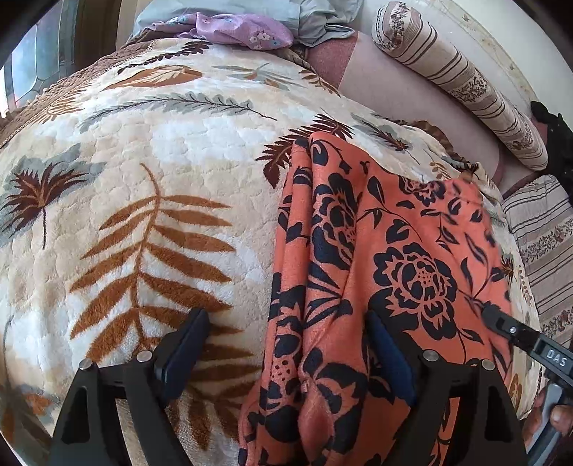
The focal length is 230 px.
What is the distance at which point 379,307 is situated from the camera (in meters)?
0.103

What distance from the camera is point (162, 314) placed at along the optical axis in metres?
0.097

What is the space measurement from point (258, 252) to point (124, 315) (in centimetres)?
9.1

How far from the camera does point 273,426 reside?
0.204ft

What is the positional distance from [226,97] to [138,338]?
291 mm

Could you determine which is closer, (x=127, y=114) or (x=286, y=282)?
(x=286, y=282)

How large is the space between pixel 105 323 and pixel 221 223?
0.097 meters

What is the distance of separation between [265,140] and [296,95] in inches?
7.14

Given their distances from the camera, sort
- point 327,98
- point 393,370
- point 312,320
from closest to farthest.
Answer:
1. point 393,370
2. point 312,320
3. point 327,98

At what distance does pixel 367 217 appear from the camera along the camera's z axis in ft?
0.467

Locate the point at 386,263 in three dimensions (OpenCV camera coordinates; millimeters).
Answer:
(59, 17, 123)

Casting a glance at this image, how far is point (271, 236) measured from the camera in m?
0.157

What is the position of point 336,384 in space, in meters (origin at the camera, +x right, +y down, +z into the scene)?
(0.018, 0.053, 0.066)

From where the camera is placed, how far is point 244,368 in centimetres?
9.9

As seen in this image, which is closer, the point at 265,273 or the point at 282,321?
the point at 282,321

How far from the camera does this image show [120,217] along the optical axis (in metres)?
0.118

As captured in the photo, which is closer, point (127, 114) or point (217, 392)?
point (217, 392)

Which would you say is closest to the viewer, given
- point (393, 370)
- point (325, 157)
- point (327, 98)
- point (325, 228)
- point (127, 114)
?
point (393, 370)

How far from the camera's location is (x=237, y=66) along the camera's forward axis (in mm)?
352

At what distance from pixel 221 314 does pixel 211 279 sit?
0.069ft

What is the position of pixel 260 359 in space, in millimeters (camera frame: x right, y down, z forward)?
(-14, 66, 105)

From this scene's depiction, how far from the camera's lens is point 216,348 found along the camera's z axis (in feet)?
0.329

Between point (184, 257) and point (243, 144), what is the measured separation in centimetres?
13.3
